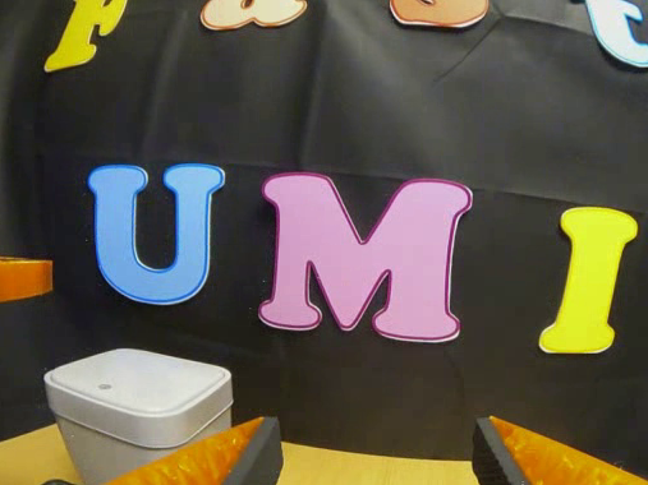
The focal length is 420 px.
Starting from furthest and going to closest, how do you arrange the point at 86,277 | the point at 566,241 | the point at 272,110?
the point at 86,277 → the point at 272,110 → the point at 566,241

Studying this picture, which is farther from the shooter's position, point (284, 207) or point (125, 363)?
point (284, 207)

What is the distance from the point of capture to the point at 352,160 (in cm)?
67.8

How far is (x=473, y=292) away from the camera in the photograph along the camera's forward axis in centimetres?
65.0

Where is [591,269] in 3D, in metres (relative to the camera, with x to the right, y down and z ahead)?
(0.473, 0.055, 0.608)

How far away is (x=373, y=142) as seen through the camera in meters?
0.672

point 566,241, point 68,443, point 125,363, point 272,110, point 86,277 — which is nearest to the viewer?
point 68,443

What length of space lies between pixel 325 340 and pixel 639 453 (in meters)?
0.784

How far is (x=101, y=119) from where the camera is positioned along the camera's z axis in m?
0.759

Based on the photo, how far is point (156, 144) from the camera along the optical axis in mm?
742

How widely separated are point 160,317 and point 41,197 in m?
0.450

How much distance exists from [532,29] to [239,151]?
635mm

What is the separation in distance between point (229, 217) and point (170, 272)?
173 mm

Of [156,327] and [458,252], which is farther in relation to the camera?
[156,327]

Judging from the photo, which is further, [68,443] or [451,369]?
[451,369]

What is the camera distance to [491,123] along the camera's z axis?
63.7cm

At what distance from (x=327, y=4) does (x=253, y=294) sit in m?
0.659

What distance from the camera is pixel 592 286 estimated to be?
60.9cm

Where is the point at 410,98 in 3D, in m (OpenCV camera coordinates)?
(0.148, -0.288, 0.662)

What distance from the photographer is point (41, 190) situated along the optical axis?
2.586 ft

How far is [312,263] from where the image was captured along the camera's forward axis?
27.38 inches

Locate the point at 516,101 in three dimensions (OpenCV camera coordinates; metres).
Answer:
(0.340, -0.292, 0.629)

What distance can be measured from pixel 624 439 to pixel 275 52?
3.825 ft
